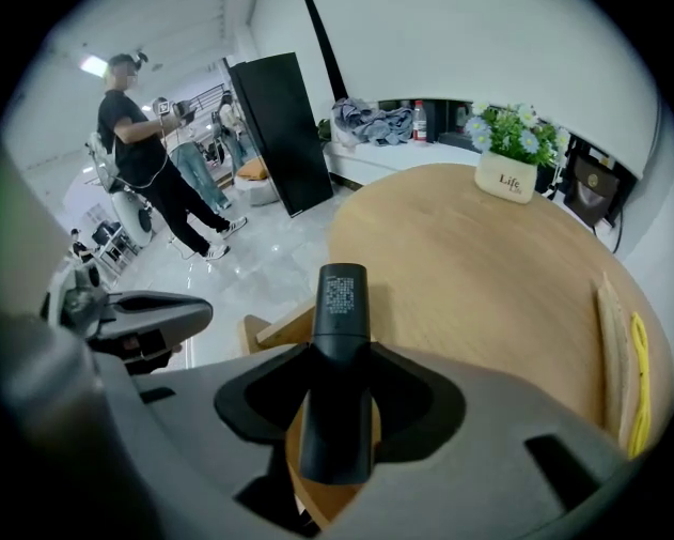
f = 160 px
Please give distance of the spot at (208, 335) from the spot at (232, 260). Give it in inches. approx. 21.0 in
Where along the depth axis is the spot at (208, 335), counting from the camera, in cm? approx. 70.3 cm
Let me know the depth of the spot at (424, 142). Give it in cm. approx. 60.9 cm
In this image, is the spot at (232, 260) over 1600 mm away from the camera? no
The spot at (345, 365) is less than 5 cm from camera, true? no
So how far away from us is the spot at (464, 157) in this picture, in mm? approx. 494 mm
